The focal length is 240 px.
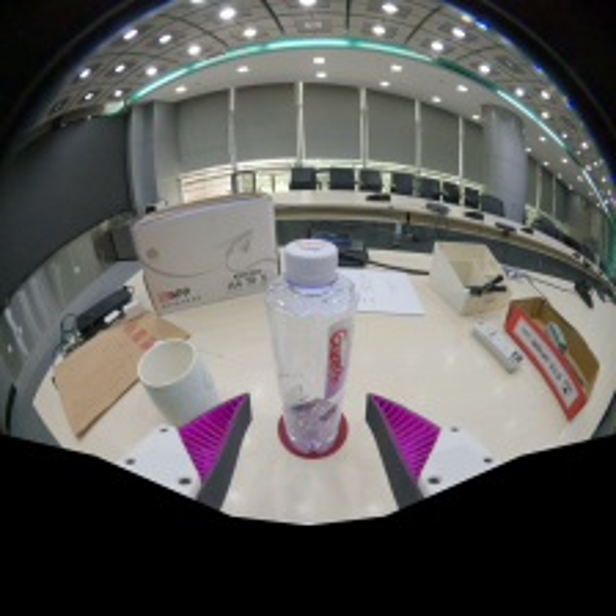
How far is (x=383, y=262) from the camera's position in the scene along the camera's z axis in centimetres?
71.6

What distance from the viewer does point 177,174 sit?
3.927 metres

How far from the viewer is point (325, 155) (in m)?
4.305

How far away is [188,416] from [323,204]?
1.679 metres

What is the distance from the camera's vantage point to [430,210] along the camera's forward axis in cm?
164.0

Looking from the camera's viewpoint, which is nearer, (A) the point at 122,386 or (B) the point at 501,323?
(A) the point at 122,386

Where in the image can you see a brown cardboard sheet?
(105, 364)

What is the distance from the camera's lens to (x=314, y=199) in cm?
182.1

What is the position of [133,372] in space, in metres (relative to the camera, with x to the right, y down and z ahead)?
(-0.322, 0.121, 0.338)

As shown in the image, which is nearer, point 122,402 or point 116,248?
point 122,402

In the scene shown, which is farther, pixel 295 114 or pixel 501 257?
pixel 295 114

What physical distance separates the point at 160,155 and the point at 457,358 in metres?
5.125

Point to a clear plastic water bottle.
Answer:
[309,336]

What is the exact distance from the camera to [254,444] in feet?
0.854

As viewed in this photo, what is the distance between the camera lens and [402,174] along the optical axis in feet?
13.525

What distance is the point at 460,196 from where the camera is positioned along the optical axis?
15.497ft

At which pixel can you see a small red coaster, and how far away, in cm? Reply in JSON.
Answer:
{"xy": [312, 455], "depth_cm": 24.8}

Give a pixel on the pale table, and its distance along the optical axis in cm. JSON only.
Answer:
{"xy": [413, 358], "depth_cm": 38.1}

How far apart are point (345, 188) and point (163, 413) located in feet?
16.036

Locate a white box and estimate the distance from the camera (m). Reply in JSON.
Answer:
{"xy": [207, 254], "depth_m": 0.467}

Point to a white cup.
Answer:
[174, 378]

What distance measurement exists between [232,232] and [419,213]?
64.01 inches

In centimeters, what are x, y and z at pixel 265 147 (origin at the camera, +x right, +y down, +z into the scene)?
(-90.6, -327.9, 408.1)
